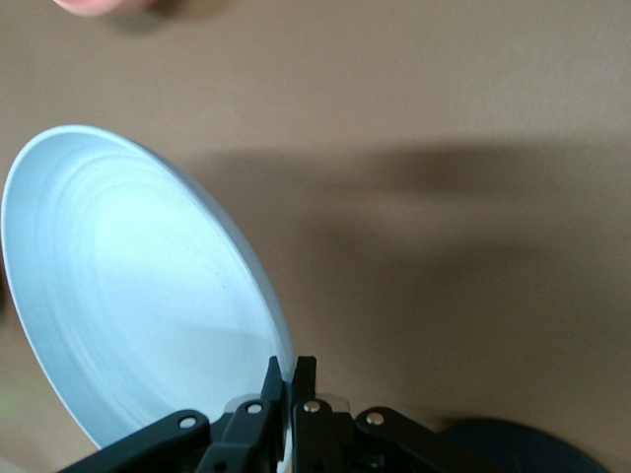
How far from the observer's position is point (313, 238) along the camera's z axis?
0.975ft

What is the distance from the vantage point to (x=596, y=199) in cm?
20.8

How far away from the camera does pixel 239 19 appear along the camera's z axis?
282mm

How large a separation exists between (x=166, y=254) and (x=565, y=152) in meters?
0.223

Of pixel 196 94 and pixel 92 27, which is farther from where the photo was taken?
pixel 92 27

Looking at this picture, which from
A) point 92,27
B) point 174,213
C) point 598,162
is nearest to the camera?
point 174,213

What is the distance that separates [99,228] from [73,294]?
2.15 inches

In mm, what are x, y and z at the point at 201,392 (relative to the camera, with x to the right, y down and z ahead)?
(-65, 86, 212)

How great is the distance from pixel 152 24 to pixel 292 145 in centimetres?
16.8

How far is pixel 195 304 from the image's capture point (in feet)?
0.651

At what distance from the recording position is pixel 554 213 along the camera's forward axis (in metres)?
0.220

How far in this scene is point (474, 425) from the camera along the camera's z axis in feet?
0.853

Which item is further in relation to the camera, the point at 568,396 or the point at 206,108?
the point at 206,108

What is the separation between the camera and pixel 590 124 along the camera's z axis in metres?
0.202

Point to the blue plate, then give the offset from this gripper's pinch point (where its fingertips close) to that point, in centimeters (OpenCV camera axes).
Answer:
(137,286), offset (-8.9, -3.3, 4.7)

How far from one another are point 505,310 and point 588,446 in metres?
0.099

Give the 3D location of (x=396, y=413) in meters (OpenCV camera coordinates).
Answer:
(0.023, 0.052, 0.112)

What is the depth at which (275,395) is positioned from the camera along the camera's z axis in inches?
5.00
